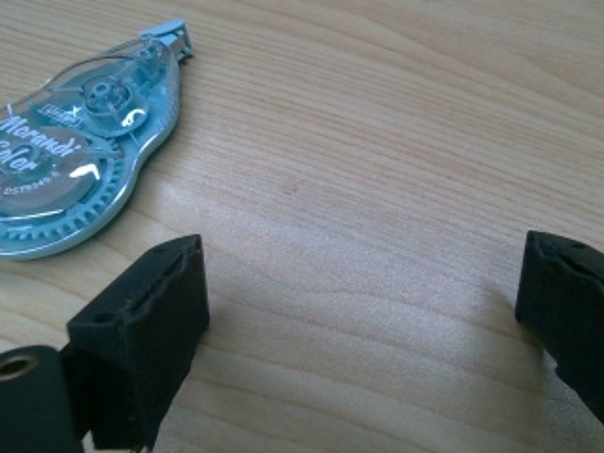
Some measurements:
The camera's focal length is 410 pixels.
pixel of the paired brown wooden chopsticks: Not in this picture.
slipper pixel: Not in this picture.
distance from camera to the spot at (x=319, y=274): 11 centimeters.
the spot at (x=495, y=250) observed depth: 11 centimeters.
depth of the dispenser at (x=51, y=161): 11 centimeters.
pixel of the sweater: Not in this picture.
